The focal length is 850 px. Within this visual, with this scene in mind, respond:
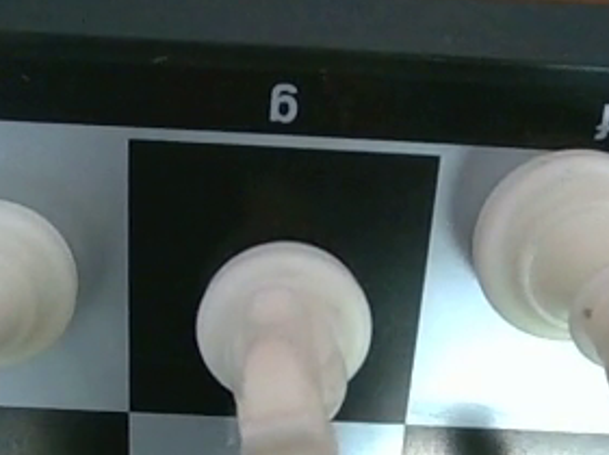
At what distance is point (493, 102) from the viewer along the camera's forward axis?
0.280ft

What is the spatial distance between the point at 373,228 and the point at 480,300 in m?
0.01

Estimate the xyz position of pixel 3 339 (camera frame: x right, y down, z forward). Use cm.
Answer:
(-2.7, 1.0, 7.6)

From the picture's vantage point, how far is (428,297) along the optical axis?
0.301 feet

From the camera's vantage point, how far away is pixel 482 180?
88mm

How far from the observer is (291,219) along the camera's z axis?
8.8cm

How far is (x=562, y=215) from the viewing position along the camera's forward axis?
80 mm

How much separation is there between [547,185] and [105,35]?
45 mm

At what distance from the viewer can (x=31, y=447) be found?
0.313 ft

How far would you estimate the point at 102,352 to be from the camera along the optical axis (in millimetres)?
92

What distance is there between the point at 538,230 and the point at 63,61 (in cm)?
4.8

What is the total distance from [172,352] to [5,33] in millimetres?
37

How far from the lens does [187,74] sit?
0.08 meters

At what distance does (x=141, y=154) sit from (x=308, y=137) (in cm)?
1.7

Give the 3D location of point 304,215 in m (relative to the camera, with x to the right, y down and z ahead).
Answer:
(0.000, -0.001, 0.088)

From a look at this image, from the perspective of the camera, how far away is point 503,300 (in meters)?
0.09

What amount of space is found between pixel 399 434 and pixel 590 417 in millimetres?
22

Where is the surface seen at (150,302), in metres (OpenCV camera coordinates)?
(-0.017, 0.008, 0.090)
